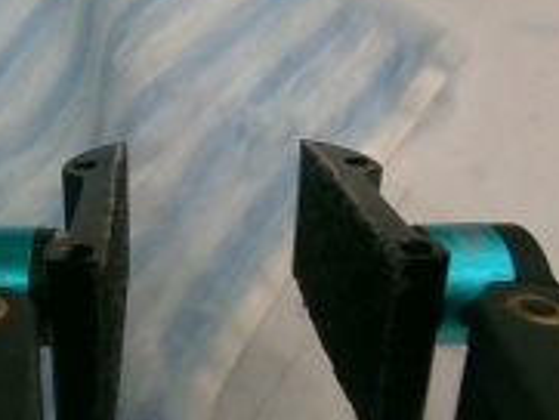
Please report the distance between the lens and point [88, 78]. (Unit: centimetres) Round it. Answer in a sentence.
Point [88, 78] sits 15 cm from the camera.
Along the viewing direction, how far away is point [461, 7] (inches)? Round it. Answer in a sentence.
The distance between the lens and point [461, 7] is 8 in.
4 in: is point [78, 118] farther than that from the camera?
Yes.
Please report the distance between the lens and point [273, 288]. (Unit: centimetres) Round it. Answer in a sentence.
Looking through the camera, point [273, 288] is about 13 cm away.
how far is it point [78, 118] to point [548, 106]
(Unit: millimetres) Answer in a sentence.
Measured point to point, point [78, 118] and point [548, 106] are 115 mm apart.
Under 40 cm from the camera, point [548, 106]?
Yes.
